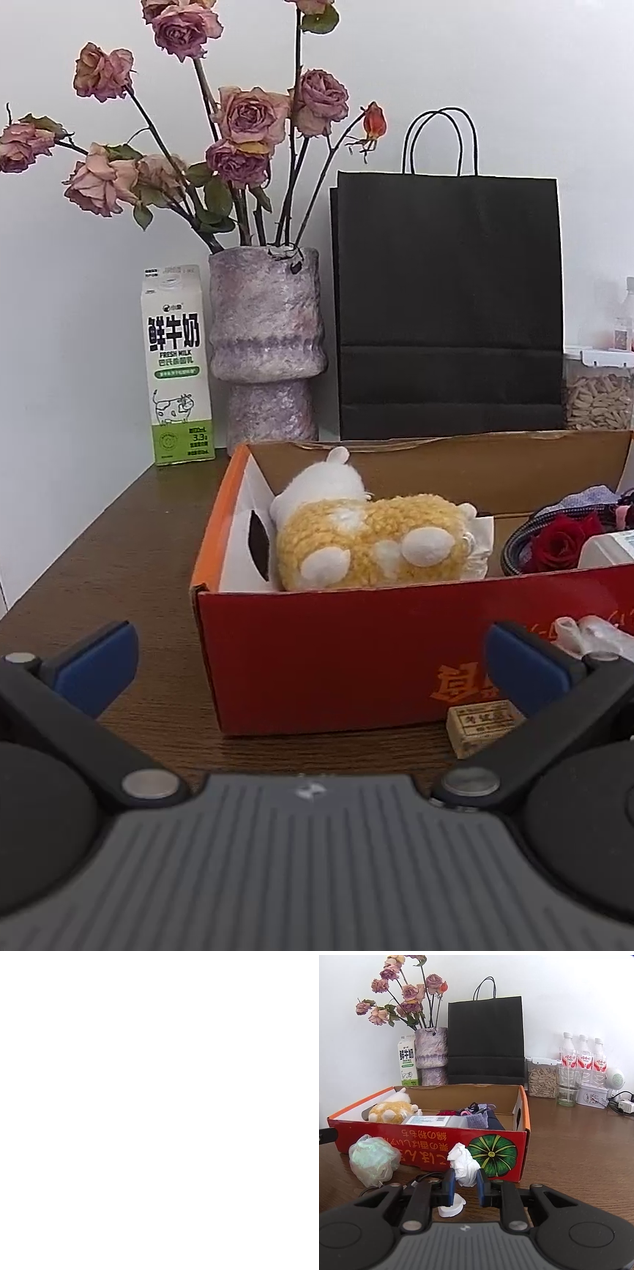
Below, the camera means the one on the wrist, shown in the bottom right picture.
Query: Depth comparison between the wood table at (586, 1161) and the red box at (426, 1141): which is farther?
a) the red box
b) the wood table
Result: b
Query: Which one's nearer, the crumpled white tissue at (464, 1165) or the spot at (521, 1203)?
a) the crumpled white tissue at (464, 1165)
b) the spot at (521, 1203)
Result: b
Query: Which of the spot at (544, 1073) and the spot at (357, 1050) is the camera farther from?
a) the spot at (357, 1050)
b) the spot at (544, 1073)
Result: a
Query: How far would I have to move to get from the crumpled white tissue at (464, 1165) to the spot at (544, 1073) in a straight line?
a) 129.3 cm
b) 79.0 cm
c) 211.5 cm
d) 48.3 cm
Result: d
Query: What distance is the spot at (414, 1202) from the camera at?
a) 1.5 cm
b) 6.6 cm
c) 2.5 cm
d) 4.0 cm
Result: b
Query: Estimate the camera's range to the spot at (606, 1070).
a) 51.5 cm
b) 175.3 cm
c) 95.0 cm
Result: a
Query: Where along the depth axis is the spot at (507, 1075), counting from the camera?
a) 55.2 cm
b) 30.5 cm
c) 16.8 cm
Result: a
Query: Can you tell how far the spot at (373, 1030) is from the camera?
a) 74.0 cm
b) 133.3 cm
Result: a
